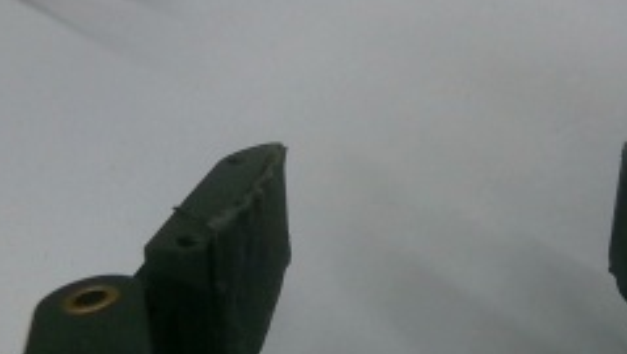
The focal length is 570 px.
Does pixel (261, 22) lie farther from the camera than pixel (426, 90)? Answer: Yes.
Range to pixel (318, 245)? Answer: 13.7 cm.
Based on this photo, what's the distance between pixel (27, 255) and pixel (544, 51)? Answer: 14.5 cm.
